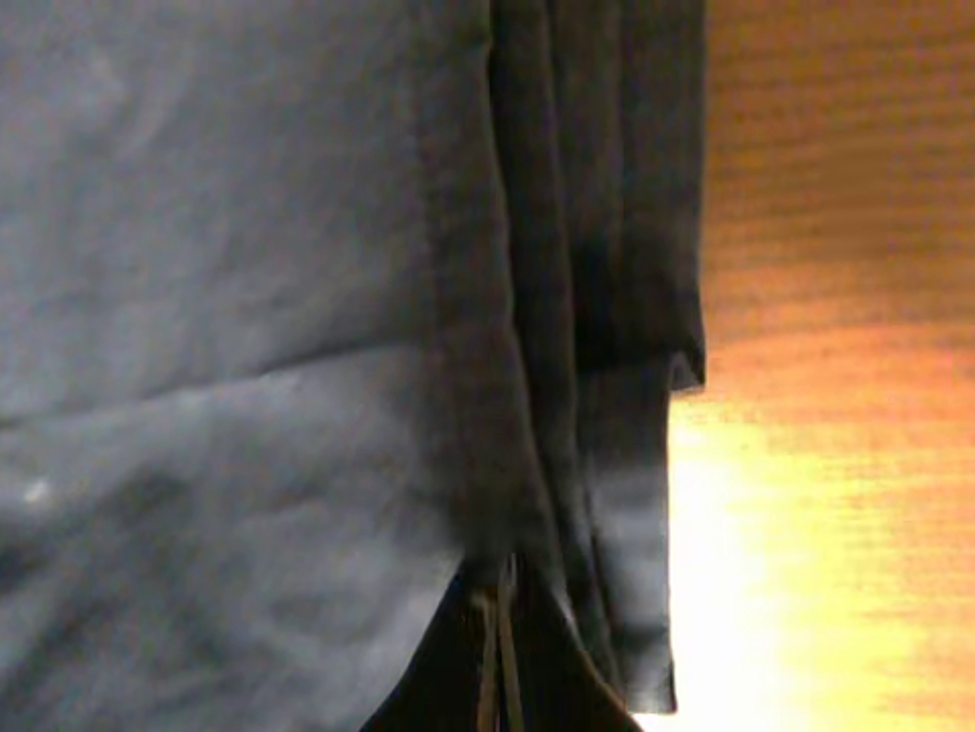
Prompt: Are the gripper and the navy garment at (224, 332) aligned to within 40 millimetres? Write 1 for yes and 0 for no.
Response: 0

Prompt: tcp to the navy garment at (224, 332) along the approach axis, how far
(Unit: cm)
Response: Roughly 2.9 centimetres.

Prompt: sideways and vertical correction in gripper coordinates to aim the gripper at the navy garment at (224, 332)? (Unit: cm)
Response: 4.4 centimetres left, 3.0 centimetres up.

